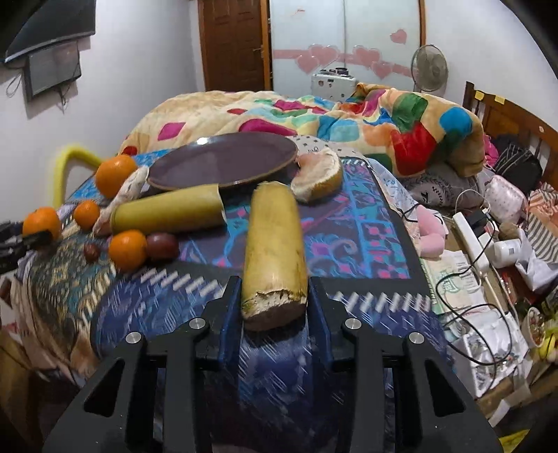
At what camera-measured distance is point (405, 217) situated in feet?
1.316

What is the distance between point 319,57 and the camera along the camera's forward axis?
1456mm

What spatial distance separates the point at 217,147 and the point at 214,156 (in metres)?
0.031

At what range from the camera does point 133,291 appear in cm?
12.5

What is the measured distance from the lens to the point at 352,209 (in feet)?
0.618

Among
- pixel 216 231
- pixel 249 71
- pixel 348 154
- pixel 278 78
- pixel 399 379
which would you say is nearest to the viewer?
pixel 399 379

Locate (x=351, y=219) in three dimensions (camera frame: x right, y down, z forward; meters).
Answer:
(0.068, -0.010, 0.178)

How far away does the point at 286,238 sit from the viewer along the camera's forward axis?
0.121 meters

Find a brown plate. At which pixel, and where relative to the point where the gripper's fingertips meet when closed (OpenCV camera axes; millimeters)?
(223, 162), offset (-65, -126, 137)

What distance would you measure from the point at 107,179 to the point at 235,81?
8.742ft

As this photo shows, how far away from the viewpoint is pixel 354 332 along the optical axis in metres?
0.068

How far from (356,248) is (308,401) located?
0.363 feet

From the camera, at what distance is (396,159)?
1.513 feet

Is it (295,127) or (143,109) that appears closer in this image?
(295,127)

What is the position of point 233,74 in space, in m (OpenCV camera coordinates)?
(-0.483, -1.925, 2.115)

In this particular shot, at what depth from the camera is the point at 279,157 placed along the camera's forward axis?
0.247 meters

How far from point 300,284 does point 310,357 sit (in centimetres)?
4.1

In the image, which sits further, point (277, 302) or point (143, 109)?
point (143, 109)
